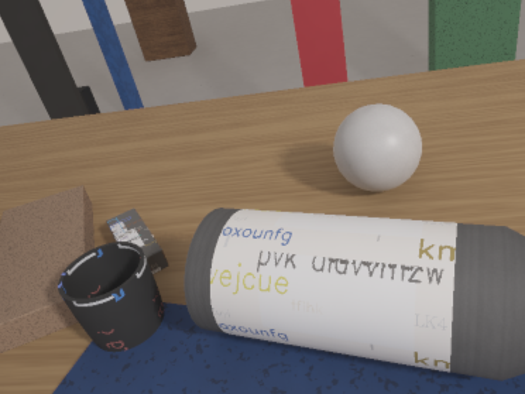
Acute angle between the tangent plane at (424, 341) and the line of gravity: 10°
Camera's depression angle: 33°
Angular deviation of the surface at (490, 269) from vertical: 68°
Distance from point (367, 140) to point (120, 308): 191 mm
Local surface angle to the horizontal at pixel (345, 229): 4°
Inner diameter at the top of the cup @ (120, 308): 45 mm
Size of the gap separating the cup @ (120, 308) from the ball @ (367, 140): 153 mm
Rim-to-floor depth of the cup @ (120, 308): 42 mm
